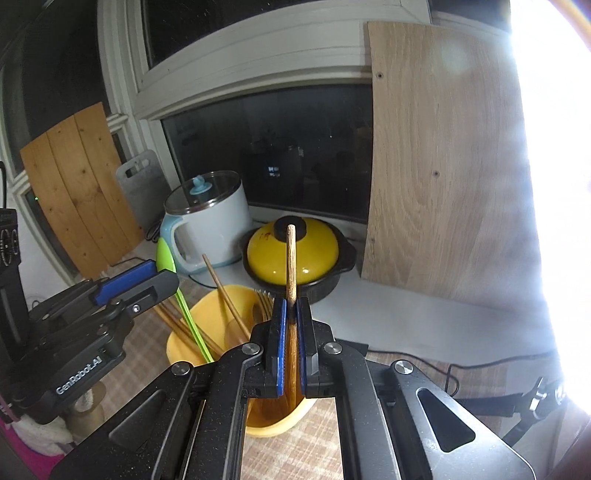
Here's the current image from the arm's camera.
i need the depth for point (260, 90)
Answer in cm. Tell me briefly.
Point (260, 90) sits 35.2cm from the camera.
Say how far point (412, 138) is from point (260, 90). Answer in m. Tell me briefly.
Measured point to point, point (412, 138) and point (260, 90) are 0.288m apart.
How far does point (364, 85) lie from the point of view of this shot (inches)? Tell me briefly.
The distance between the lens and point (364, 85) is 11.3in.
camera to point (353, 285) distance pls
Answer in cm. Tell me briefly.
Measured from the camera, point (353, 285) is 38.2cm away.
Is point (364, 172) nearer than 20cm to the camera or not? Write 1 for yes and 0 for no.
0
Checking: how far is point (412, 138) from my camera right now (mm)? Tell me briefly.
The estimated depth of point (412, 138) from the camera is 232mm.
